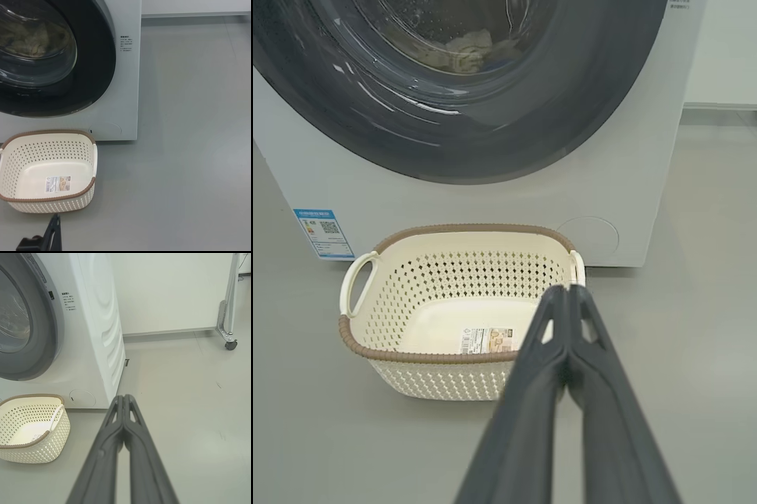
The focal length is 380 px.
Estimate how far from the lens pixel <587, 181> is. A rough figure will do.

54 cm.

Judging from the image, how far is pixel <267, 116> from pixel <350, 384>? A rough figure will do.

38 cm.

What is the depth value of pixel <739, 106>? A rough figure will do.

104 cm.

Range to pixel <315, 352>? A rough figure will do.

62 cm.

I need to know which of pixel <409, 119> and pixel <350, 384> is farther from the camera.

Pixel <350, 384>.

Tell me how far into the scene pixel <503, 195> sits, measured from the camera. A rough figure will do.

58 cm.

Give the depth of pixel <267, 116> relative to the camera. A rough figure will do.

54 cm.

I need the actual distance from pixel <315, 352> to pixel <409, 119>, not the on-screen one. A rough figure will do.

38 cm.

